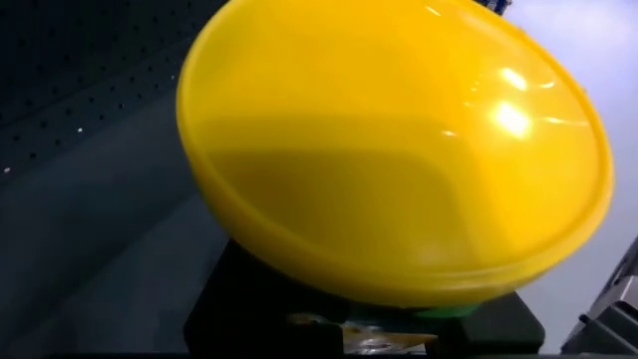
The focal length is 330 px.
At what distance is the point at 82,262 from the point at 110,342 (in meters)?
0.081

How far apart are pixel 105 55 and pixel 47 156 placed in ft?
0.405

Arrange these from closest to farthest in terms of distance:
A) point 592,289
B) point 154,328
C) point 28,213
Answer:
point 154,328 < point 28,213 < point 592,289

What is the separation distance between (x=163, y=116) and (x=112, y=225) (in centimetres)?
15.7

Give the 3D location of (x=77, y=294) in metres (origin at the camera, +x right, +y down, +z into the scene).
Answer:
(-0.199, 0.090, 0.268)

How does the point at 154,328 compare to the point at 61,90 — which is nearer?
the point at 154,328

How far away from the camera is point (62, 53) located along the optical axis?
0.315 metres

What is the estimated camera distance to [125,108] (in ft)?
1.279

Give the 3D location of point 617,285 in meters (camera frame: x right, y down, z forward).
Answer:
(0.385, 0.130, 0.424)

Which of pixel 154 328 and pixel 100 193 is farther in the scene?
pixel 100 193

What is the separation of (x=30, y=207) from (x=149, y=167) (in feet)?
0.366

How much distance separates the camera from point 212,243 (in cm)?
30.1

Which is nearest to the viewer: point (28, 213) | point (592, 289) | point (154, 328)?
point (154, 328)

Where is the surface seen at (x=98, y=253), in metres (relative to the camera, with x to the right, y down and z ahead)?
(-0.198, 0.061, 0.292)

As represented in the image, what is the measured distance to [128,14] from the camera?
34.5 centimetres

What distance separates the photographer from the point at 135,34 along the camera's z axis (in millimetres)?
360

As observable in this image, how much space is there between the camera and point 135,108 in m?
0.398

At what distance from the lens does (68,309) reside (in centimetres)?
26.1

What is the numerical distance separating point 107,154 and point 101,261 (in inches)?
5.34

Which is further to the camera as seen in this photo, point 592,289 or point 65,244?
point 592,289

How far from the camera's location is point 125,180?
0.342m

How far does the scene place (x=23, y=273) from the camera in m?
0.277

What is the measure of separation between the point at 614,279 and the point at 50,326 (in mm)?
648
